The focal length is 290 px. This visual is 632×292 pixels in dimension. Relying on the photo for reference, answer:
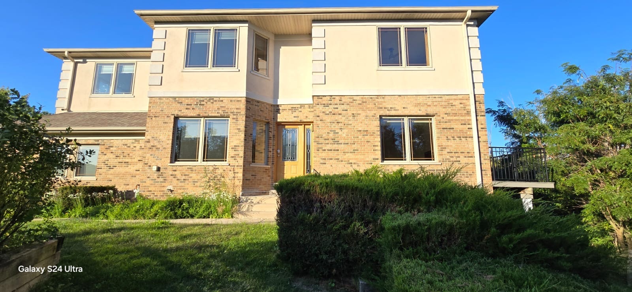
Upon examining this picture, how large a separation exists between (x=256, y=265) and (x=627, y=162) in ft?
30.5

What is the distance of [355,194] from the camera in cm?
366

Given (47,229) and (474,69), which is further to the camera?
(474,69)

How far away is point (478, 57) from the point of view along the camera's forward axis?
9344 mm

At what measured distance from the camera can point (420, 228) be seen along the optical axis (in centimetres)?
279

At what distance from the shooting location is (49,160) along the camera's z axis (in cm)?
303

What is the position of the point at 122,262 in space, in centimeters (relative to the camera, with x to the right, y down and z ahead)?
(-252, 152, 381)

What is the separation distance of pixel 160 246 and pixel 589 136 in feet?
36.9

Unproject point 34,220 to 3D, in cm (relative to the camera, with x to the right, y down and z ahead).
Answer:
(-650, 171, 673)

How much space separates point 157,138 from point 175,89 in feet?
5.43

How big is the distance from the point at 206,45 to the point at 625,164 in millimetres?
12267

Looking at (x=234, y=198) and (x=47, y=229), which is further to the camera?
(x=234, y=198)

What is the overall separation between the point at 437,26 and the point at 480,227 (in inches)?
338

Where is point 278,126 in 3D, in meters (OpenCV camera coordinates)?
(-1.29, -0.68, 10.09)

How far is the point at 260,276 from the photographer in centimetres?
364

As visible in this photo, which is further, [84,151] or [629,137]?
[84,151]

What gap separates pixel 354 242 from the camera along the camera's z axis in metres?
3.45

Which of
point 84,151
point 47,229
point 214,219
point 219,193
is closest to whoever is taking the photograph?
point 47,229

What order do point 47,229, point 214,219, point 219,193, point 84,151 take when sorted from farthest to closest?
point 84,151
point 219,193
point 214,219
point 47,229

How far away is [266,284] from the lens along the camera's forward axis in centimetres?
344

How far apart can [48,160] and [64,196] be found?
6188 mm

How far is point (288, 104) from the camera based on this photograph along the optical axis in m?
10.1

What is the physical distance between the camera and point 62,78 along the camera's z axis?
11648 millimetres
